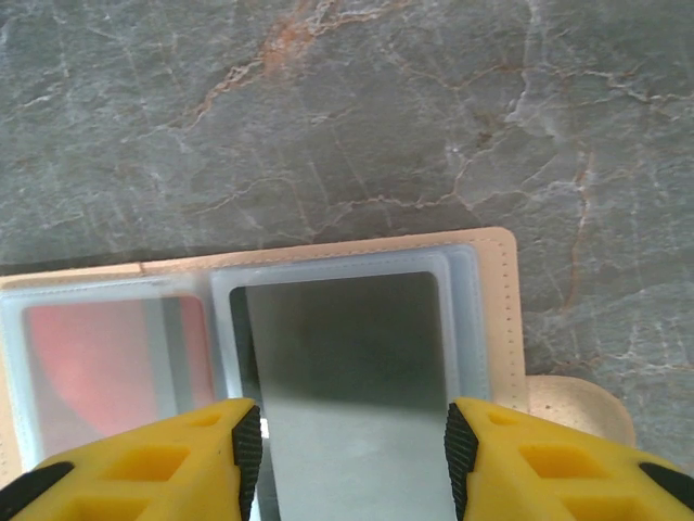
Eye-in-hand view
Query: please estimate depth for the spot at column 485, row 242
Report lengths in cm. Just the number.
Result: 11.0
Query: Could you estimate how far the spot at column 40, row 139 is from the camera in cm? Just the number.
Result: 12.0
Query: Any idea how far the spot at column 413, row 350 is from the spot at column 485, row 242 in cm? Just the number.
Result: 3.3
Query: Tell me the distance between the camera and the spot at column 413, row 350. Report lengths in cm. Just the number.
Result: 10.9
